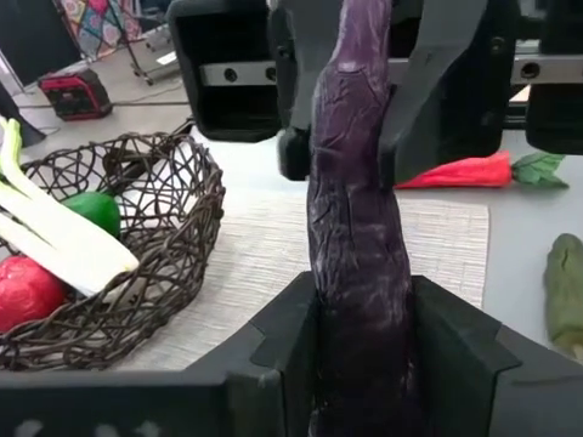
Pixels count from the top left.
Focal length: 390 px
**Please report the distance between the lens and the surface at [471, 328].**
The camera is 2.7 inches from the surface at [471, 328].

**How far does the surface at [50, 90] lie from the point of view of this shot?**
It's 140.8 inches away.

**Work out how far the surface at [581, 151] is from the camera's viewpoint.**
5.3 inches, roughly.

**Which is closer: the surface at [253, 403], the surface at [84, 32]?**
Pretty sure it's the surface at [253, 403].

